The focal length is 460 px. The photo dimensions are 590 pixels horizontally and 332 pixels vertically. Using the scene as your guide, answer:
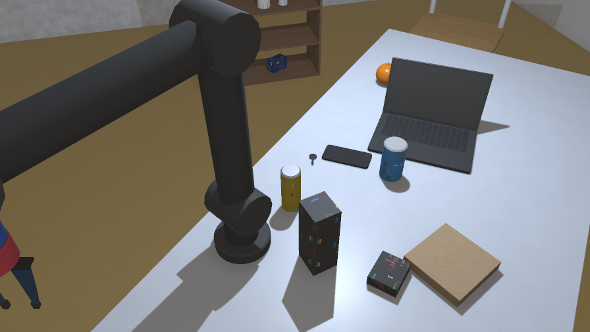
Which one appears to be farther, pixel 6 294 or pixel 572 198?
pixel 6 294

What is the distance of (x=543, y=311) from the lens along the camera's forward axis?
1.026 m

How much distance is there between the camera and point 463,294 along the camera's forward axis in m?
1.028

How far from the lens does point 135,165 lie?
2367 mm

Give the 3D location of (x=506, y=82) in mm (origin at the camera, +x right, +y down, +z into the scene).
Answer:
(792, -315, 1733)

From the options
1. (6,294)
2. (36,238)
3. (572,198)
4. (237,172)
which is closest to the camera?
(237,172)

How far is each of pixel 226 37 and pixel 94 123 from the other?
0.243m

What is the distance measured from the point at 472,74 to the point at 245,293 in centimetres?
94.5

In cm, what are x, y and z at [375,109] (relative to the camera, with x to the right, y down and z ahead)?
(27.8, -19.6, 160.7)

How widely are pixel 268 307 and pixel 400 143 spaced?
0.569 metres

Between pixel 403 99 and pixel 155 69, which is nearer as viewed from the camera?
pixel 155 69

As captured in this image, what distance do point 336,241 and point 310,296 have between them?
0.459 ft

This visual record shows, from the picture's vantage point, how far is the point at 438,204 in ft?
4.165

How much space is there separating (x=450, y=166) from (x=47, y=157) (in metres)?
1.085

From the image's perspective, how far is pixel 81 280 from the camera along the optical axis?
72.91 inches

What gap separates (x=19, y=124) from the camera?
0.593 m

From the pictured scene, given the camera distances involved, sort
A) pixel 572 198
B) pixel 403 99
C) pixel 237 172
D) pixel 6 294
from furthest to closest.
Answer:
pixel 6 294, pixel 403 99, pixel 572 198, pixel 237 172

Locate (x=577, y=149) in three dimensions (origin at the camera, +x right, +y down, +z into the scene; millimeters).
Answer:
(878, -50, 1437)

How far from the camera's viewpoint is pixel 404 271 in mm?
1074

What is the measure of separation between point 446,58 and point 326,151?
2.552 feet

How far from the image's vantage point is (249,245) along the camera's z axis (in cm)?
112.6

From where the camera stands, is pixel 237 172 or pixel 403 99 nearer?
pixel 237 172

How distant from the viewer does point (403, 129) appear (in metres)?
1.501
